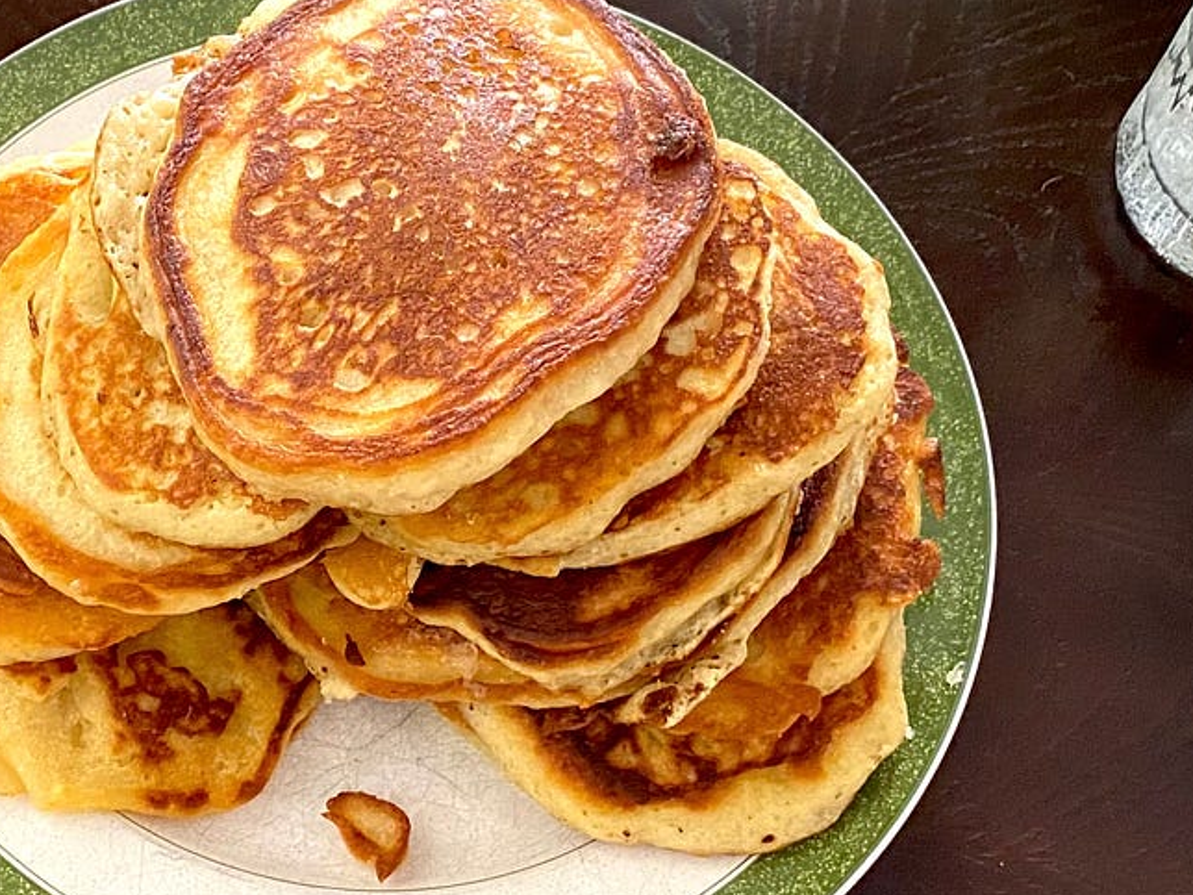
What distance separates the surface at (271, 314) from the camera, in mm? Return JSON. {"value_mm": 424}
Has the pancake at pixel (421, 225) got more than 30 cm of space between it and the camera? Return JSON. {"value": true}
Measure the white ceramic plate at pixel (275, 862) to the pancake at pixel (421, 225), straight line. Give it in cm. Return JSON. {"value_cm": 14.3}
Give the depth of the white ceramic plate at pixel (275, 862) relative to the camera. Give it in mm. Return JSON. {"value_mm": 472}
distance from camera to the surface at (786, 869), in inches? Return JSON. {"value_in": 18.3}
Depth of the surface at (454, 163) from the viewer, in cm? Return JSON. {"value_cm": 43.0}
